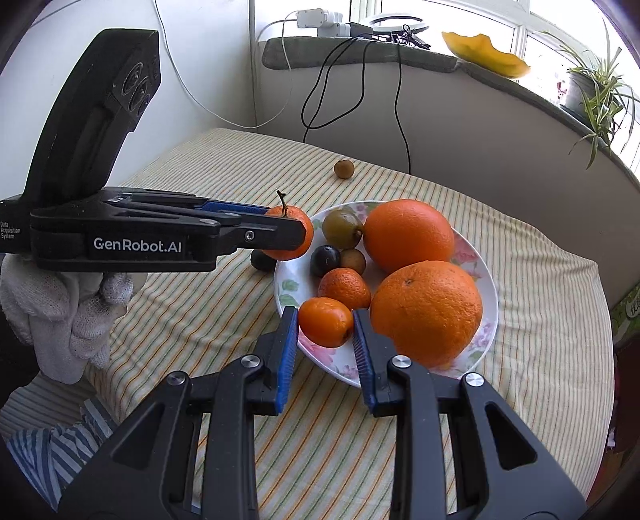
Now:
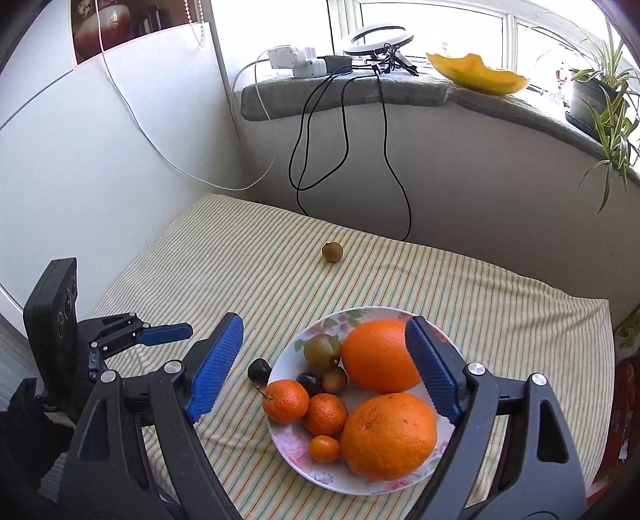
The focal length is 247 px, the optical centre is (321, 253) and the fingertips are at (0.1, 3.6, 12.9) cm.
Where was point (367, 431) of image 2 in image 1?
[411, 285]
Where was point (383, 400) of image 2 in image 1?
[419, 263]
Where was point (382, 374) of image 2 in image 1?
[412, 243]
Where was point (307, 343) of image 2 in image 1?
[326, 217]
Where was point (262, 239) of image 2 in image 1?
[272, 158]
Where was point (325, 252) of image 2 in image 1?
[337, 168]
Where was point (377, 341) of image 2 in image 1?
[407, 211]
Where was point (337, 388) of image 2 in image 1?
[357, 268]
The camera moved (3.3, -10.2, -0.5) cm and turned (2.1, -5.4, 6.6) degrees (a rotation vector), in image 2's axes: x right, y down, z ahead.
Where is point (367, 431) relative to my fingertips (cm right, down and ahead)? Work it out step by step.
In image 1: (411, 285)
Lens distortion: too large to triangulate
Depth by eye ≈ 13.0 cm
Right of the camera ≈ 3.1 cm
Down from the camera ≈ 11.8 cm
Offset = (right, down, depth) − fingertips = (3.1, 11.8, 13.0) − (0.1, 3.6, 12.9) = (3.0, 8.2, 0.1) cm
Would the fingertips close on that exact spot? no
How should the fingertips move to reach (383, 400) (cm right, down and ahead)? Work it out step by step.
In image 1: (419, 263)
Lens distortion: too large to triangulate
Depth by eye ≈ 15.0 cm
Right of the camera ≈ 4.5 cm
Down from the camera ≈ 10.5 cm
Offset = (right, down, depth) − fingertips = (4.5, 10.5, 15.0) − (0.1, 3.6, 12.9) = (4.4, 6.9, 2.1) cm
Would the fingertips close on that exact spot? no
